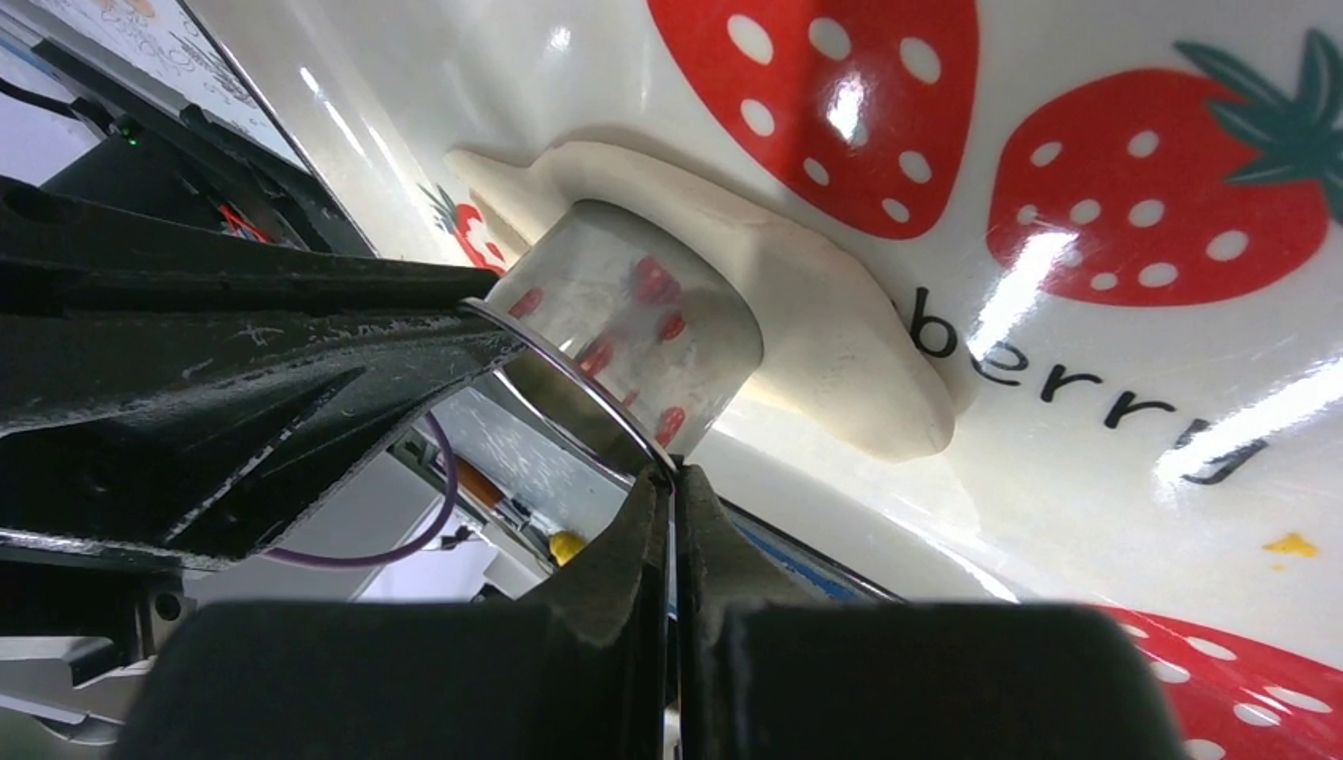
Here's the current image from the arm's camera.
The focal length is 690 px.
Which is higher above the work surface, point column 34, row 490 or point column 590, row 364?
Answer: point column 34, row 490
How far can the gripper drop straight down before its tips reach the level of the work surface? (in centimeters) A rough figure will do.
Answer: 3
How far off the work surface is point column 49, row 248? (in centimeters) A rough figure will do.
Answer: 7
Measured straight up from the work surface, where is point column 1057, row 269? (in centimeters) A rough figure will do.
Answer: 0
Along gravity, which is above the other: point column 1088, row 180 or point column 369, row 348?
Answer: point column 369, row 348
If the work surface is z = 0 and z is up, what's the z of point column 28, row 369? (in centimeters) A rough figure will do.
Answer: 9
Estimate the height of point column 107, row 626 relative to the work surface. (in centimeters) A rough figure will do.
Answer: 12
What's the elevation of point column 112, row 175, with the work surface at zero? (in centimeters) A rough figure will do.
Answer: 3
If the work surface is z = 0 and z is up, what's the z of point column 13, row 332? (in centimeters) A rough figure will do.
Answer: 9
